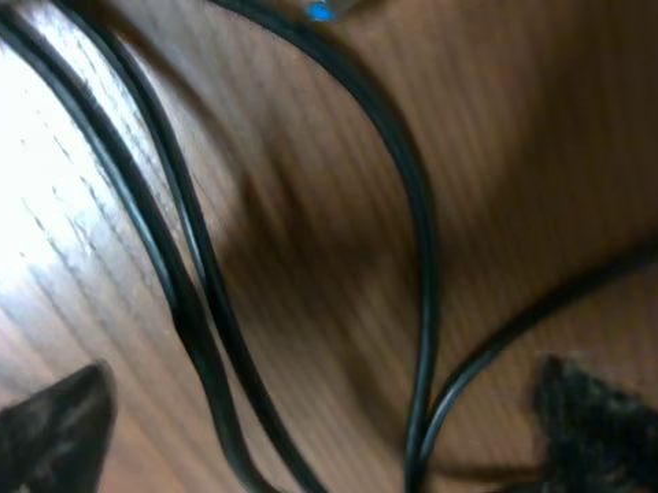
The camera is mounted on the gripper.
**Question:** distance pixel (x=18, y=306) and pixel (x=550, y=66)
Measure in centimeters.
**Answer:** 14.3cm

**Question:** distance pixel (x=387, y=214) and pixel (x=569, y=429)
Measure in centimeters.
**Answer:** 5.9cm

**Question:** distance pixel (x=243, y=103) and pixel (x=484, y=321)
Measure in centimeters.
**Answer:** 8.7cm

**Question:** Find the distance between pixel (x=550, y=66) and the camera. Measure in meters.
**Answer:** 0.101m

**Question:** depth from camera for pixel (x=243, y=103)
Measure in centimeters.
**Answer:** 9.9cm

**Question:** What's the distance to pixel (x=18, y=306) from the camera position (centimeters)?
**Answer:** 11.3cm

